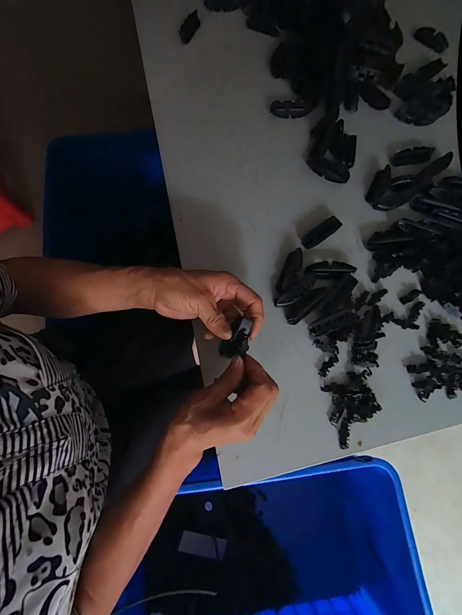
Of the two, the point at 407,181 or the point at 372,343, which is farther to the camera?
the point at 407,181

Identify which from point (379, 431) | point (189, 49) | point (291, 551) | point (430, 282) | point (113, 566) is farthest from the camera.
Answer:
point (291, 551)

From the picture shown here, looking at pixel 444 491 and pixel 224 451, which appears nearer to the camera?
pixel 224 451

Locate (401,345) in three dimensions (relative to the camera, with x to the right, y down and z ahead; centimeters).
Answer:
(23.6, 5.3, 37.5)

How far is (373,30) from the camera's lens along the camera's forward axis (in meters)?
0.504

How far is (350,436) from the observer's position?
1.106 feet

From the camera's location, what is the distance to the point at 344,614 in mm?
676

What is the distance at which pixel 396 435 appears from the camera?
343mm

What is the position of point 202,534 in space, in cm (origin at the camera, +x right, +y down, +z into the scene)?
(-7.5, 59.6, 72.0)

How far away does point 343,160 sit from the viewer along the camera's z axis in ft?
1.466

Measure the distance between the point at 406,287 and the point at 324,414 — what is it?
22.4 cm

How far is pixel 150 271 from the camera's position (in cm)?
29.4

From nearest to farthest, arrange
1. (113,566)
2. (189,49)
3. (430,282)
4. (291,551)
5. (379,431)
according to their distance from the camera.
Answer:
(113,566) < (379,431) < (430,282) < (189,49) < (291,551)

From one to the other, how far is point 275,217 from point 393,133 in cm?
28.5

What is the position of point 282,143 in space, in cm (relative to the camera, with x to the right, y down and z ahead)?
(8.9, -28.0, 46.3)

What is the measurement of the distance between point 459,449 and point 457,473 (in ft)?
0.235

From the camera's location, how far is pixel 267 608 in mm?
709

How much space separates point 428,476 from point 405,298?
0.801 meters

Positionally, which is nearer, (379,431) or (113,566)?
(113,566)

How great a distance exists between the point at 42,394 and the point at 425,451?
109.1cm

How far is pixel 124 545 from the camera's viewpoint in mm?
277

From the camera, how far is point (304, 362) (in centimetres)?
36.5

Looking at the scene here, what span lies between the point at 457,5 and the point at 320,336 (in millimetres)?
962
